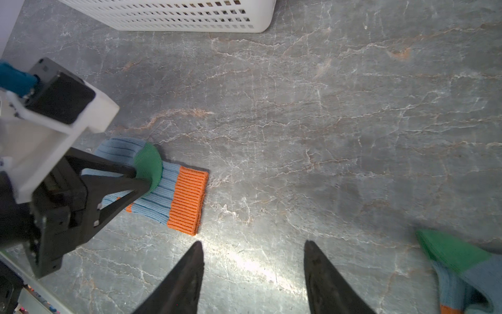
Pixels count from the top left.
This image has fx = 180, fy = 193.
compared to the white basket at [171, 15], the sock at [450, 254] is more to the right in this shot.
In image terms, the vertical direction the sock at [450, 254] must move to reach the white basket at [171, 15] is up.
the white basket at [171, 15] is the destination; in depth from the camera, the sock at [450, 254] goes farther
